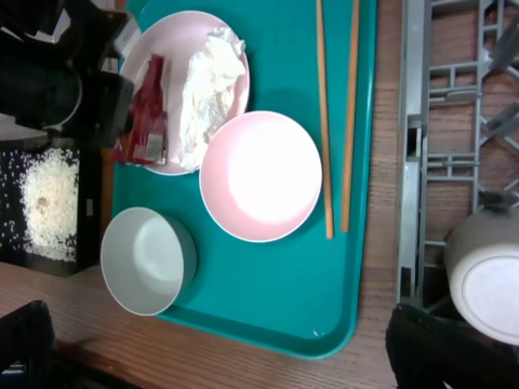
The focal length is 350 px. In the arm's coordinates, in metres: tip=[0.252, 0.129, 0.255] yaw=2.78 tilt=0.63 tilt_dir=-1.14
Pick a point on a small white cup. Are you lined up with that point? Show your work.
Small white cup: at (509, 286)
Spot straight below the gripper: (347, 231)
Error right in the image ≈ 0.096 m
Error up in the image ≈ -0.014 m
Image right, in the arm's axes = (cos(yaw), sin(yaw)) = (cos(2.78), sin(2.78)) = (-0.935, 0.354)
Image up, in the arm's axes = (-sin(yaw), cos(yaw)) = (-0.354, -0.935)
Move = error right × image right + error up × image up = 0.096 × (-0.935, 0.354) + (-0.014) × (-0.354, -0.935) = (-0.085, 0.047) m
Goal = tip + move = (0.252, 0.129) + (-0.085, 0.047) = (0.167, 0.176) m
Length of the move = √((-0.085)² + 0.047²) = 0.097 m
Lined up (within 0.02 m)? 0.097 ≥ 0.02, so no
